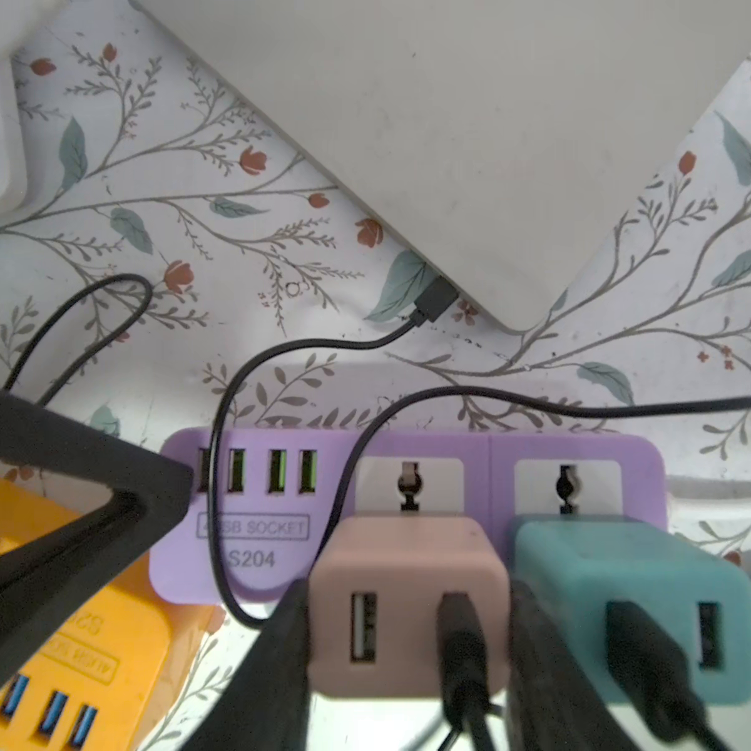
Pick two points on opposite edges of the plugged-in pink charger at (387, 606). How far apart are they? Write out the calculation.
Physical size: about 4.0 cm
Endpoints: (309, 606), (509, 606)
Size in pixels = 509 - 309 = 200 px
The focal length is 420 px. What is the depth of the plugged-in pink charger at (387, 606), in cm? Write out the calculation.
Distance from the camera = focal length * physical size / size in pixels = 420 * 4.0 / 200 = 8.4 cm
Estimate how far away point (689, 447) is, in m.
0.165
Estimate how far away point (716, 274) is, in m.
0.173
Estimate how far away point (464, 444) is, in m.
0.133
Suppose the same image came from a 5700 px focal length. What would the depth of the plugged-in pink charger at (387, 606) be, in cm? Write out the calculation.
Distance from the camera = focal length * physical size / size in pixels = 5700 * 4.0 / 200 = 114.0 cm
